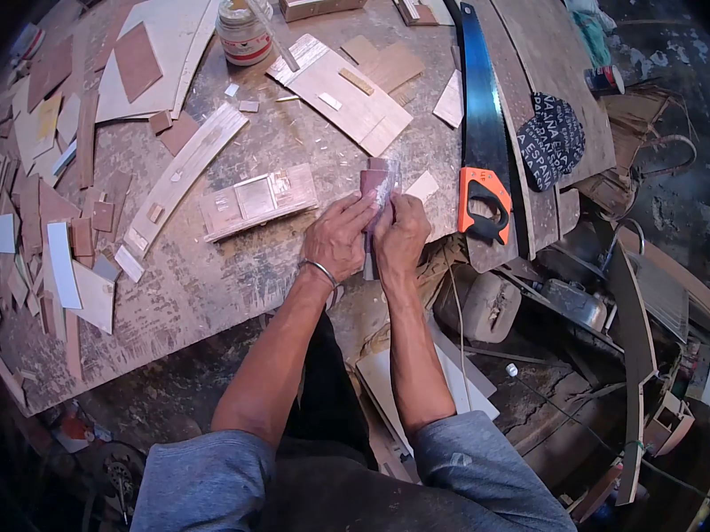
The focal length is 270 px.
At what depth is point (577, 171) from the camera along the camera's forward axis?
1.843 feet

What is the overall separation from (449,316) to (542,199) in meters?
0.80

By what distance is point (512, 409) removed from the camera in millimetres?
931

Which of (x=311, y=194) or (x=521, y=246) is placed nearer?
(x=311, y=194)

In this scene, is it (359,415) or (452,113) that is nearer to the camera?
(452,113)

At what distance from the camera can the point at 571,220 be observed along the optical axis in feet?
1.87

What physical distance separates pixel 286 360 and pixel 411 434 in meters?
0.21

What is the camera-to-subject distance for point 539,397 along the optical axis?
931mm

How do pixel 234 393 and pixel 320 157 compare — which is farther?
pixel 320 157

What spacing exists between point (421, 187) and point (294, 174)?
21.3cm

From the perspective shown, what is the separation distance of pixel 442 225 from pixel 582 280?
994 millimetres

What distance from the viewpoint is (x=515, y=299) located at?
1.03 metres

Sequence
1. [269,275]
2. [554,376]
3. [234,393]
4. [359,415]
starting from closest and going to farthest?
[234,393]
[269,275]
[359,415]
[554,376]

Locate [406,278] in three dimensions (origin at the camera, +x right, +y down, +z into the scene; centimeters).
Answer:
(7.1, 1.7, 37.6)

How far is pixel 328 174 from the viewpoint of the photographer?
40.7 cm

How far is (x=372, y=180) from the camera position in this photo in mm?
413

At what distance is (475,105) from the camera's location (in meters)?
0.41

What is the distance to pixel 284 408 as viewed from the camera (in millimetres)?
262

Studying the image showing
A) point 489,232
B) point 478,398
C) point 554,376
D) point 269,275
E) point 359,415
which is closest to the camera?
point 269,275

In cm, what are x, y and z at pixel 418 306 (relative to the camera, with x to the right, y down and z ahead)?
(9.0, 5.7, 37.4)

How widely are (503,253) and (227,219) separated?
550 mm

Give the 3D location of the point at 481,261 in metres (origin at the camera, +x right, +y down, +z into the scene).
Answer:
(0.270, -0.011, 0.541)

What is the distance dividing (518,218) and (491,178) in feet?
0.44
